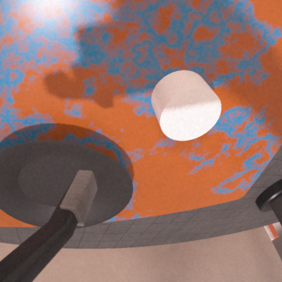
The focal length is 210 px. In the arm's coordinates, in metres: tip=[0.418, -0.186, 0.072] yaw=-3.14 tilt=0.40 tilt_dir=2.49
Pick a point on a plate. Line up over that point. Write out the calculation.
Plate: at (47, 177)
Spot straight below the gripper: (164, 113)
Offset right in the picture ~ -0.103 m
Offset up in the picture ~ -0.061 m
Picture right, in the arm's axes = (cos(yaw), sin(yaw)) = (cos(-3.14), sin(-3.14)) = (-1.000, -0.002)
Picture up, in the arm's axes = (-sin(yaw), cos(yaw)) = (0.002, -1.000)
Move = offset right * picture right + offset up * picture up = -0.103 * (-1.000, -0.002) + (-0.061) * (0.002, -1.000) = (0.103, 0.061) m
Target = tip + move = (0.418, -0.186) + (0.103, 0.061) = (0.521, -0.125) m
Length of the move = sqrt(0.103**2 + 0.061**2) = 0.120 m
Lined up already (within 0.02 m)? 0.120 >= 0.02, so no
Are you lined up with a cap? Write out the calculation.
Cap: at (185, 105)
Spot straight below the gripper: (164, 113)
Offset right in the picture ~ 0.013 m
Offset up in the picture ~ 0.003 m
Picture right, in the arm's axes = (cos(yaw), sin(yaw)) = (cos(-3.14), sin(-3.14)) = (-1.000, -0.002)
Picture up, in the arm's axes = (-sin(yaw), cos(yaw)) = (0.002, -1.000)
Move = offset right * picture right + offset up * picture up = 0.013 * (-1.000, -0.002) + 0.003 * (0.002, -1.000) = (-0.013, -0.003) m
Target = tip + move = (0.418, -0.186) + (-0.013, -0.003) = (0.405, -0.189) m
Length of the move = sqrt((-0.013)**2 + (-0.003)**2) = 0.013 m
Lined up (within 0.02 m)? 0.013 < 0.02, so yes
